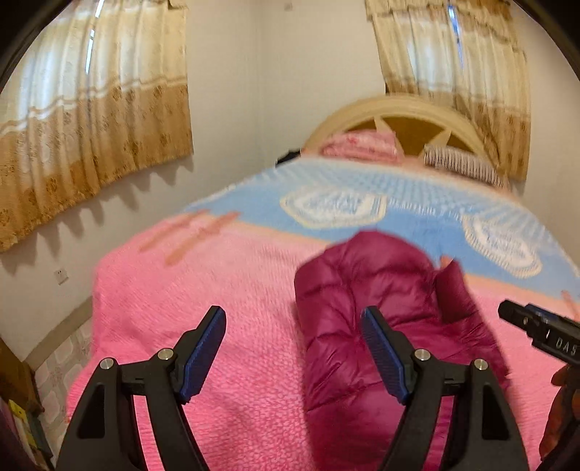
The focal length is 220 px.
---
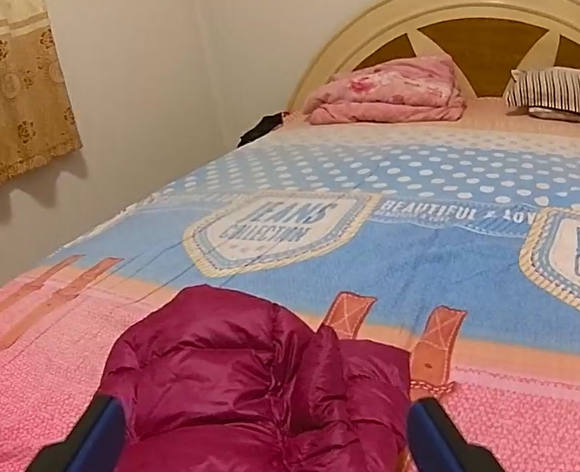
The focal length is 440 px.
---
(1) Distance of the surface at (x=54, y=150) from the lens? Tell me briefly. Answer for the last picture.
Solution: It's 1.51m away.
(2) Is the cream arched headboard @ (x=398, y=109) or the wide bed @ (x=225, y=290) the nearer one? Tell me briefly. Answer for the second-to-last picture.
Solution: The wide bed is in front.
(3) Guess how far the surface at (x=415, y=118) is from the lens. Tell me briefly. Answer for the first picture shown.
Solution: It's about 1.35m away.
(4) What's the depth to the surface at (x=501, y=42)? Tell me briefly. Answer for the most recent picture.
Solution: Roughly 1.50m.
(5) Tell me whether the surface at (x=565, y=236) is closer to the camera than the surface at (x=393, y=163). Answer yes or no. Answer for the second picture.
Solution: yes
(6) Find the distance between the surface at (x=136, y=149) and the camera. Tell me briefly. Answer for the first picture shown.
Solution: I'd estimate 0.97m.
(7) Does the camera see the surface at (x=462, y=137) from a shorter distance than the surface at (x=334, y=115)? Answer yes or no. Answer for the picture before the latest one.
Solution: yes
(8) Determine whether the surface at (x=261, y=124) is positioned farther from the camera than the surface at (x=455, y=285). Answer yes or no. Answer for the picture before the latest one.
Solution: yes
